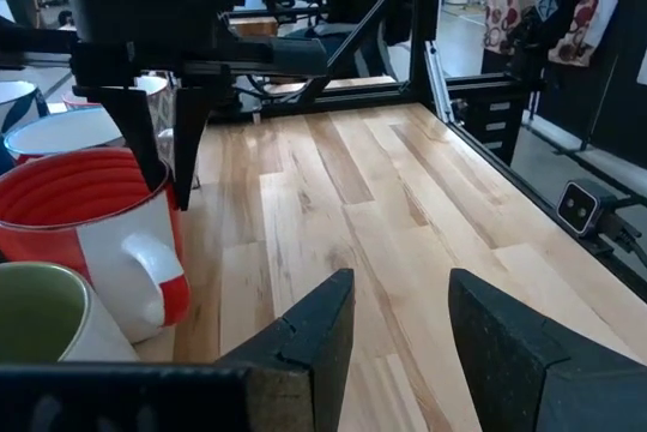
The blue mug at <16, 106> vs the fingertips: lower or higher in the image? higher
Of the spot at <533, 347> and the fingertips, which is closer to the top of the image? the fingertips
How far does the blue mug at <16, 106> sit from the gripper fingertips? approx. 15.3 in
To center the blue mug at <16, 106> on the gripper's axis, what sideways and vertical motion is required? left: 12.1 in; up: 1.4 in
